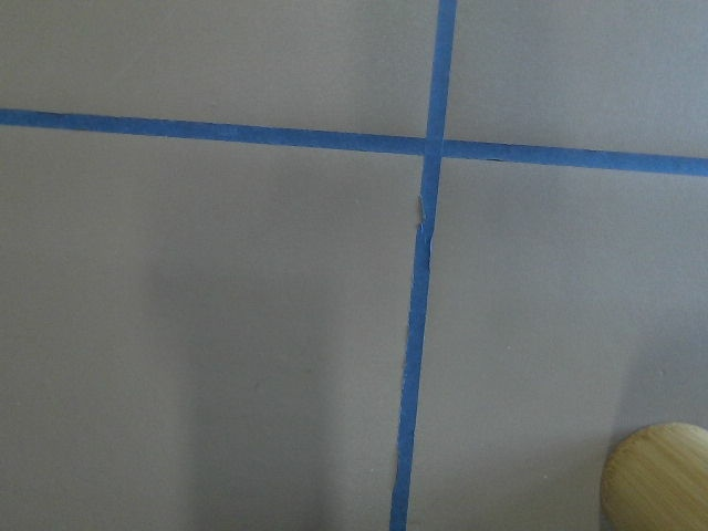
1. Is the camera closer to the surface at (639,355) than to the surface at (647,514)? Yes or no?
No.
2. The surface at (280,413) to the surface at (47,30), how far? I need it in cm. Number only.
27.0
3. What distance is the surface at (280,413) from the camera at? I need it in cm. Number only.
31.1
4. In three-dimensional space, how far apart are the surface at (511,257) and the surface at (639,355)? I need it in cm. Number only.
9.4
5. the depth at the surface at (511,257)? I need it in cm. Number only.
29.8
